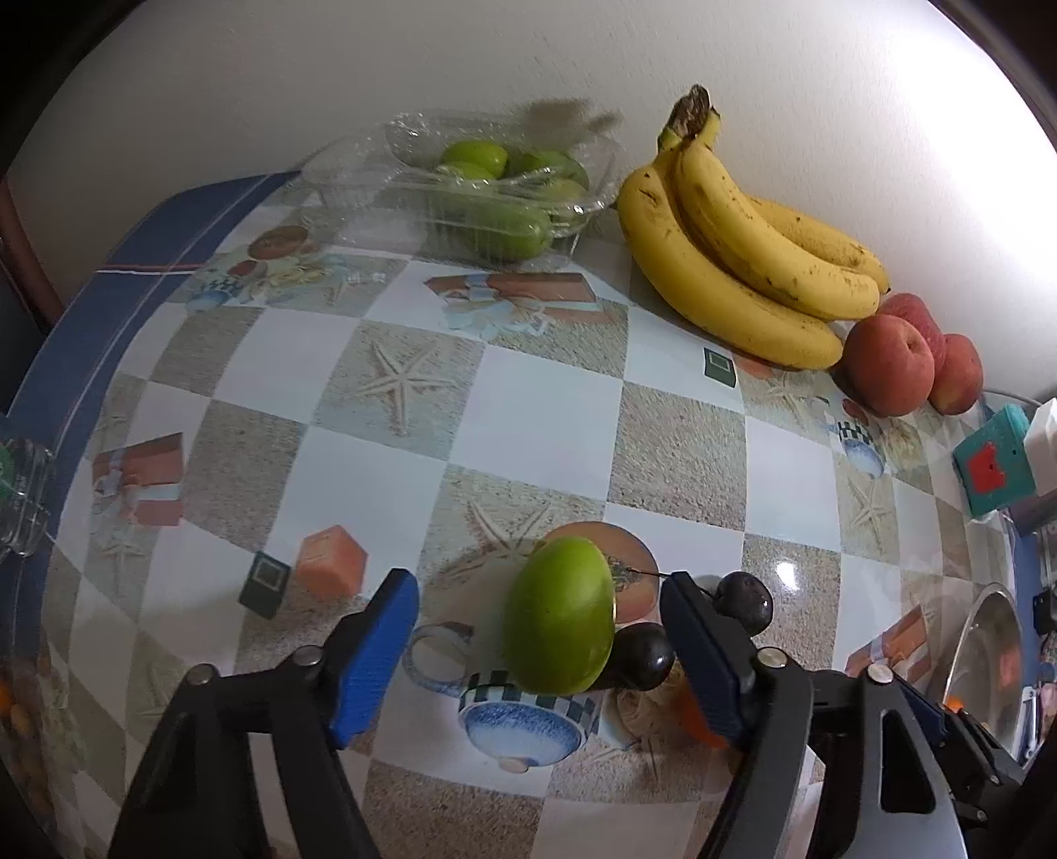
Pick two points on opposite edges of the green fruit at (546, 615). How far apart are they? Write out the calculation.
True size ≈ 3.4 cm
Edges: (504, 615), (614, 615)
Size in the image = 614 − 504 = 110 px
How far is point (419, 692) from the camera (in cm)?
12.7
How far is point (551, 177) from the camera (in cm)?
20.0
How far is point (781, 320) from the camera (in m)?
0.189
